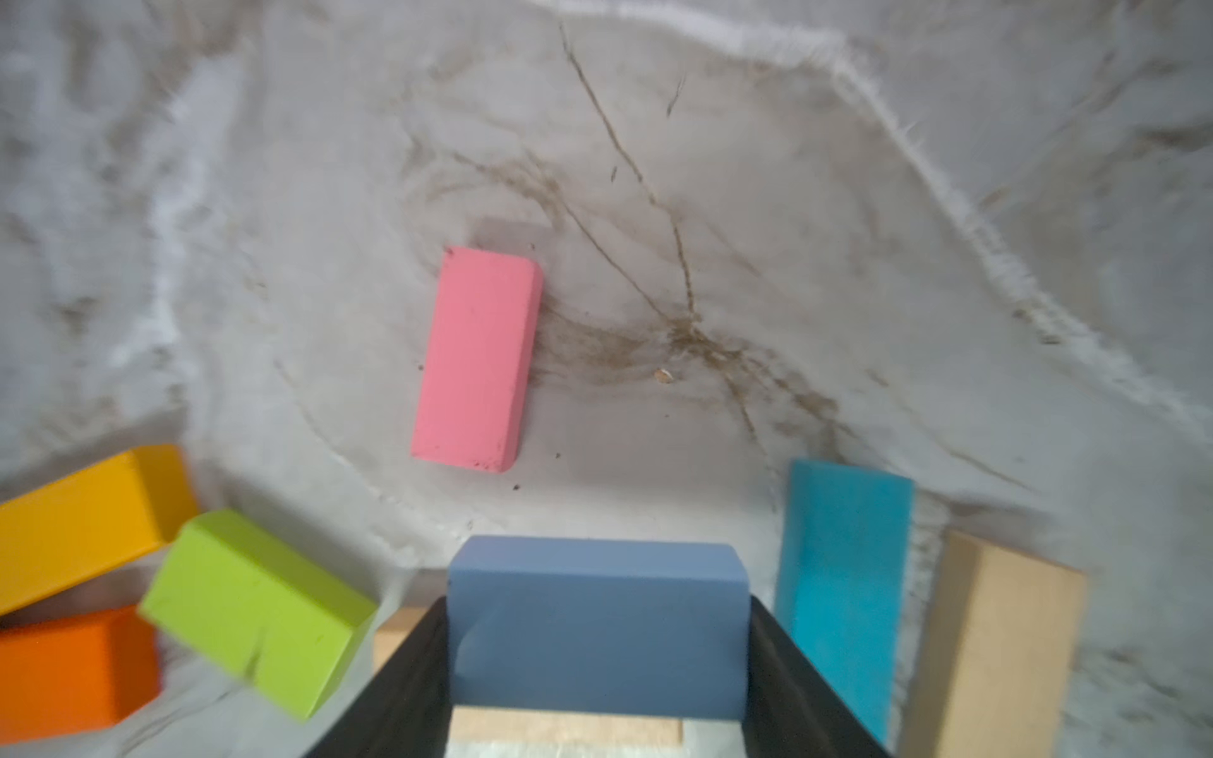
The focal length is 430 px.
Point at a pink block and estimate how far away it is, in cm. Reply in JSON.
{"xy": [476, 360], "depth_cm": 12.6}
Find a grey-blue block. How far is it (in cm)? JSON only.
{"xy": [597, 623], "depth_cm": 8.2}
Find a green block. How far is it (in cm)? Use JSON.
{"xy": [256, 610], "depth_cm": 12.5}
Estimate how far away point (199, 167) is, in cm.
14.6
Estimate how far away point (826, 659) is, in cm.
12.1
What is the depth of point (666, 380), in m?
0.138
